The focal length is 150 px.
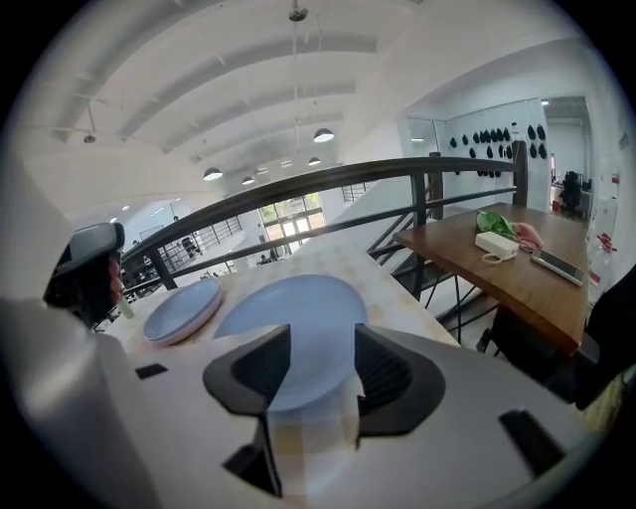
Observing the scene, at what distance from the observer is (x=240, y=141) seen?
4118mm

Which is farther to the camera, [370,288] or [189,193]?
[189,193]

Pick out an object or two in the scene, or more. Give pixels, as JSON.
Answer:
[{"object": "wooden desk", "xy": [497, 269]}]

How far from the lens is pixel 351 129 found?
4263mm

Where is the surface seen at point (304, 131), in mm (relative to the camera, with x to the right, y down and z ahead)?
(-636, -4556, 4713)

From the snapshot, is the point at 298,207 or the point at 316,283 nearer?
the point at 316,283

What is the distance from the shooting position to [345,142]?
16.785 ft

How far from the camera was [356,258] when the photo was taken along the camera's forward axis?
40.6 centimetres

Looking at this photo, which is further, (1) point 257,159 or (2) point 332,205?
(2) point 332,205

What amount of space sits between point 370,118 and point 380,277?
4.79 meters

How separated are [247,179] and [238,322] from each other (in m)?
7.01

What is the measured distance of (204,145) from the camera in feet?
11.34

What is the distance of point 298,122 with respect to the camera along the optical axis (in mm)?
3943

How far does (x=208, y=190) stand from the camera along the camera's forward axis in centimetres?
515.4

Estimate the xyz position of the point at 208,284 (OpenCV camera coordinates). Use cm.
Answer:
(-34.7, 9.7, 39.1)

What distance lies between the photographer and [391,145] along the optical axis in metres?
3.03

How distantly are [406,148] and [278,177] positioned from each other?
4986 millimetres

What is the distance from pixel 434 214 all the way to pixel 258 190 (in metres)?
2.94
